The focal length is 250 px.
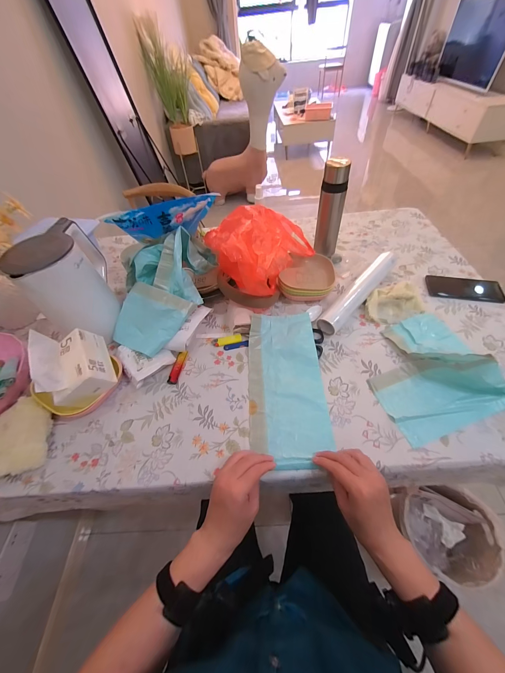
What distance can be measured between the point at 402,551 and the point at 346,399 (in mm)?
224

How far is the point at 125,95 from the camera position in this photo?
1.419m

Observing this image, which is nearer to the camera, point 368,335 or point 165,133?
point 368,335

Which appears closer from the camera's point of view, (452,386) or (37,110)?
(452,386)

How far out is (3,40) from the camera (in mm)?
824

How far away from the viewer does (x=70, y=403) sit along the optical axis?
1.510 ft

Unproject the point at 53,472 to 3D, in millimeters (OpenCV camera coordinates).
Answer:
(-346, 237, 441)

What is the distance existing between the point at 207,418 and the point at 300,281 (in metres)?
0.405

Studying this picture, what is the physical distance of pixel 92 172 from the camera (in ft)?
3.882

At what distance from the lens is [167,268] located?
1.847 feet

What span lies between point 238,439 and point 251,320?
25.3 centimetres

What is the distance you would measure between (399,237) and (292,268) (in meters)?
0.396

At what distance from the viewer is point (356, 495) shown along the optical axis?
345 millimetres

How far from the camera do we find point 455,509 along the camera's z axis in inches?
29.94

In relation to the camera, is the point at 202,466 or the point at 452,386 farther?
the point at 452,386

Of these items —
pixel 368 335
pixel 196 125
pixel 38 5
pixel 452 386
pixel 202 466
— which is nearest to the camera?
pixel 202 466

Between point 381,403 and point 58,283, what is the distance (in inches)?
25.40

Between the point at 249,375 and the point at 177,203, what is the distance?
1.332 ft

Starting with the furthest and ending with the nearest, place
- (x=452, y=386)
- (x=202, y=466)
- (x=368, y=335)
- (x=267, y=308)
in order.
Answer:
(x=267, y=308), (x=368, y=335), (x=452, y=386), (x=202, y=466)

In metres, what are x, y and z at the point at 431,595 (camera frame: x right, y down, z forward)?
(0.209, 0.304, 0.297)

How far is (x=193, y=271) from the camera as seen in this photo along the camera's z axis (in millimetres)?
620

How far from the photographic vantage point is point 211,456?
1.448ft

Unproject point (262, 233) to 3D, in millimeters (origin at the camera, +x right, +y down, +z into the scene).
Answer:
(21, -222, 545)
